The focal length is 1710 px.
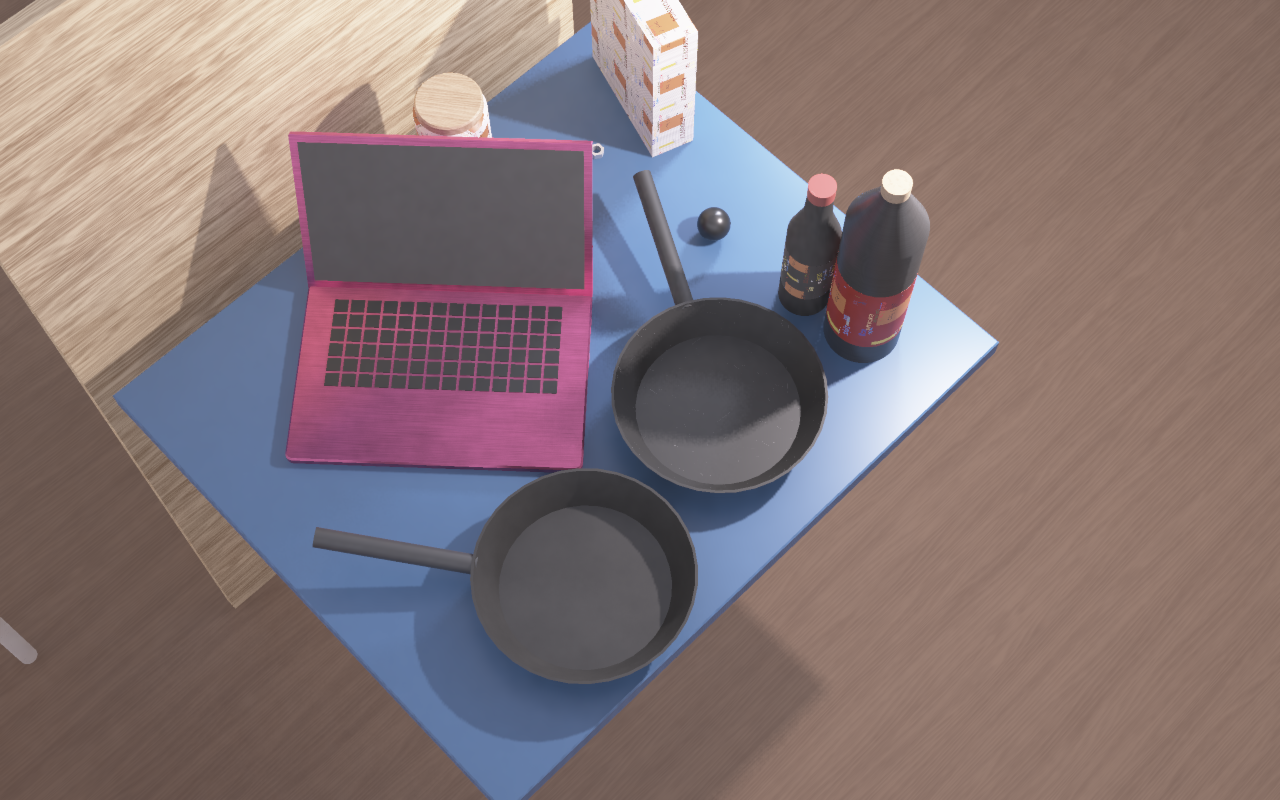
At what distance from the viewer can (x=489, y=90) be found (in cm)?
223.6

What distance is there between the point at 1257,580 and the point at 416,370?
1.541 metres

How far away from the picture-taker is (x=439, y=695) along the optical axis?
178.8 cm

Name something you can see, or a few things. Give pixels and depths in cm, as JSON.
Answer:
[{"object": "laptop", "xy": [443, 301], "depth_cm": 197.6}]

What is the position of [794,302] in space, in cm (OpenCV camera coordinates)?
(17.7, -11.2, 195.8)

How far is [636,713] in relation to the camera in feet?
8.790

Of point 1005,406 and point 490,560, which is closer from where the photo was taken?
point 490,560

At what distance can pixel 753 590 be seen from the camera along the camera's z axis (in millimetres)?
2766

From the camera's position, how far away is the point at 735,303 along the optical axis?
1.940 m

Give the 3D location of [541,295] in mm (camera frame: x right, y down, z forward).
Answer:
(-114, -121, 1979)

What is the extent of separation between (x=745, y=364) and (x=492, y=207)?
1.104 ft

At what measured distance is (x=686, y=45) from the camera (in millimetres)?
1905

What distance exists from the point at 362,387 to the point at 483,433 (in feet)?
0.492

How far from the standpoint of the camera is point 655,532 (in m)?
1.856

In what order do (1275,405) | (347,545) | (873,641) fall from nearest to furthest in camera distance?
(347,545) < (873,641) < (1275,405)

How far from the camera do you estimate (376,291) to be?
1982 millimetres

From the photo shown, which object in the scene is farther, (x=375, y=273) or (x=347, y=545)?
(x=375, y=273)

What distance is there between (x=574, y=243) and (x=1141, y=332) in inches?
55.17
